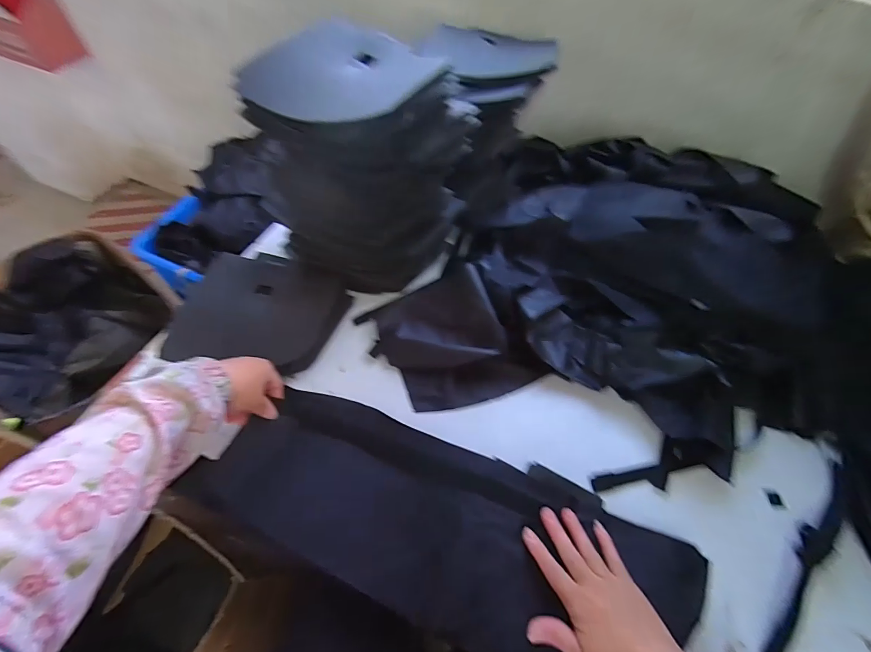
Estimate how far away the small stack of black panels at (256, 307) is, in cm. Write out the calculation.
Edges: (183, 302), (339, 323)
Physical size ≈ 24.3 cm
Apparent size = sqrt((339 - 183)^2 + (323 - 302)^2) = 157 px
Focal length ≈ 380 px
Depth = focal length * physical size / apparent size = 380 * 24.3 / 157 = 58.8 cm
